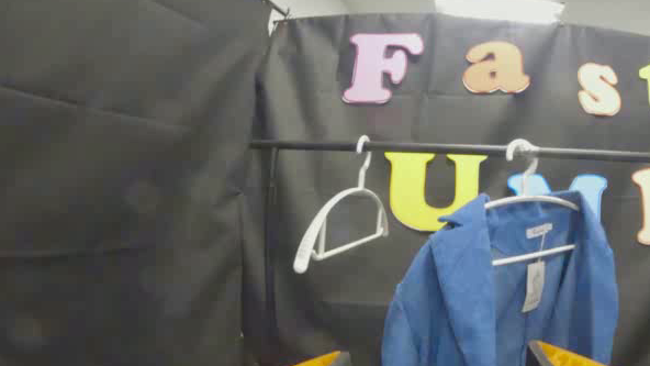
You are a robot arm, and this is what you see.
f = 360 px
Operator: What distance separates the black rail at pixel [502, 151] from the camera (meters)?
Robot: 0.474 m
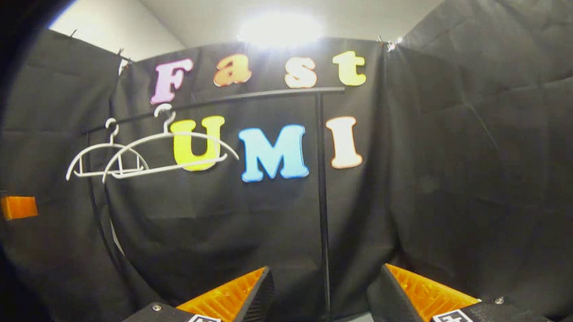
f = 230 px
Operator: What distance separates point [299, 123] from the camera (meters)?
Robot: 1.185 m
